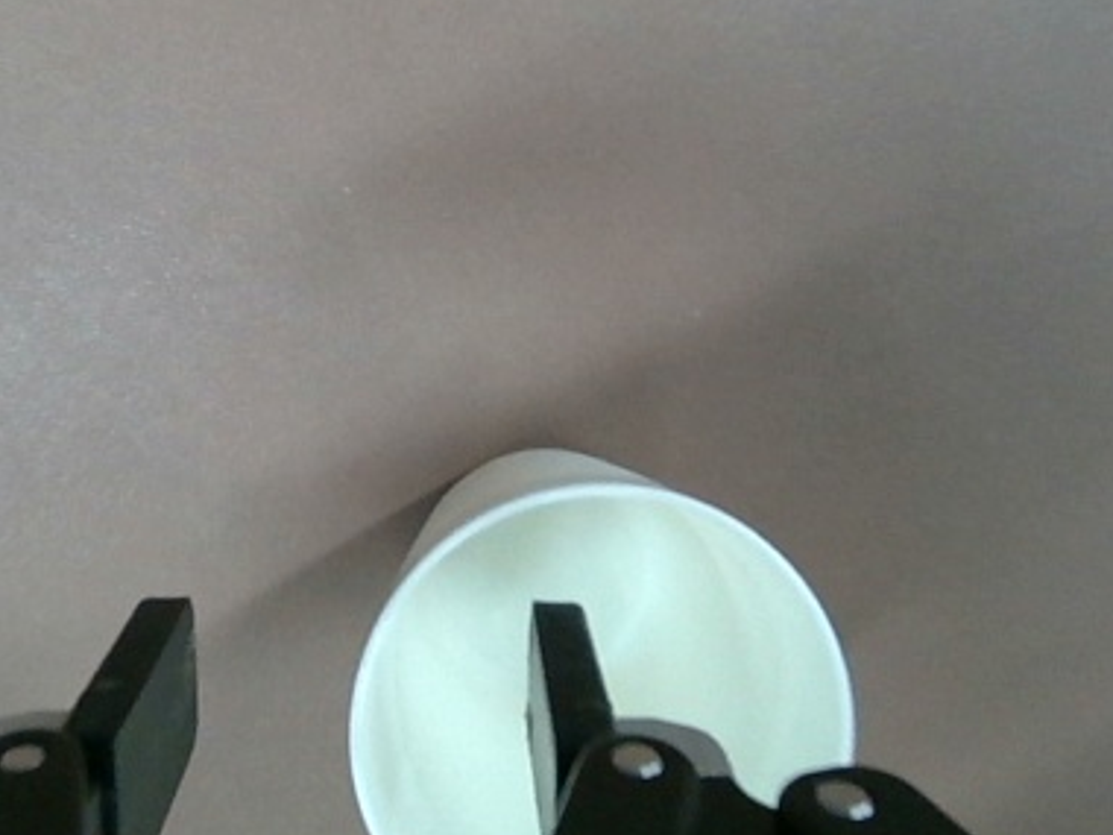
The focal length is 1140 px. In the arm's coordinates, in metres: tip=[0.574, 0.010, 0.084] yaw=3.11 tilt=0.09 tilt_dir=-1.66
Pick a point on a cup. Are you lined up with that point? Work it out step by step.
Cup: pixel (716, 640)
Where the gripper would land: (360, 675)
Error right in the picture ≈ 0.066 m
Error up in the picture ≈ -0.012 m, after correcting for the viewing angle (in raw pixels, the point is above the landing spot)
Picture right, in the arm's axes = (cos(yaw), sin(yaw)) = (cos(3.11), sin(3.11)) = (-1.000, 0.032)
Picture up, in the arm's axes = (-sin(yaw), cos(yaw)) = (-0.032, -1.000)
Move = error right * picture right + error up * picture up = 0.066 * (-1.000, 0.032) + (-0.012) * (-0.032, -1.000) = (-0.066, 0.014) m
Target = tip + move = (0.574, 0.010) + (-0.066, 0.014) = (0.508, 0.024) m
Distance to move = sqrt((-0.066)^2 + 0.014^2) = 0.067 m
Lined up (within 0.02 m)? 0.067 >= 0.02, so no
